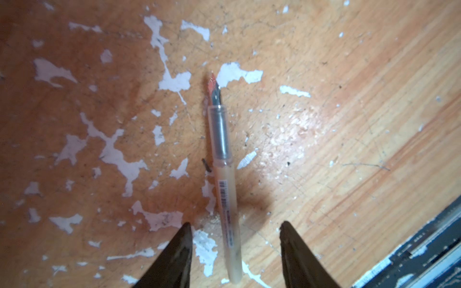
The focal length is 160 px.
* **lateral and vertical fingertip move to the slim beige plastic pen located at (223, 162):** Left: 0.2 inches and up: 1.4 inches
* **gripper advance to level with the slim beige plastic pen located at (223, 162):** 0.6 inches
